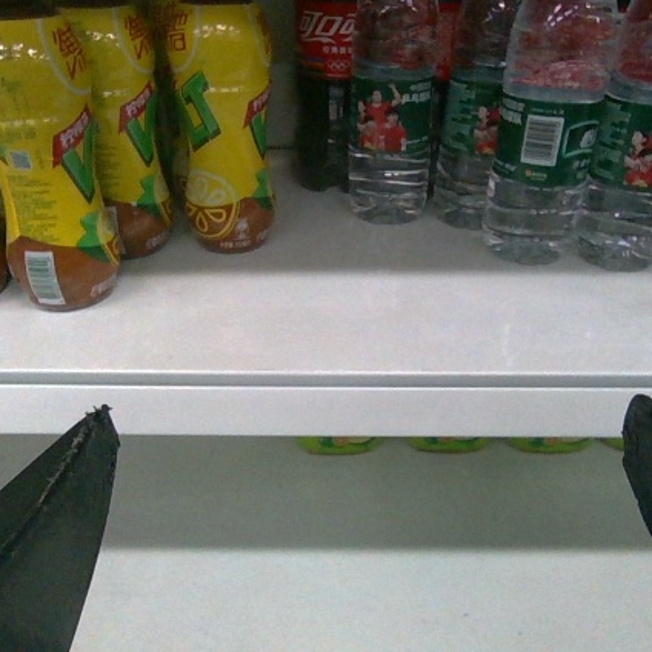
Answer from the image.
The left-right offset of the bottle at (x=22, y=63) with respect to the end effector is 14.9 cm to the left.
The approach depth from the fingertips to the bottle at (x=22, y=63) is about 24.9 cm.
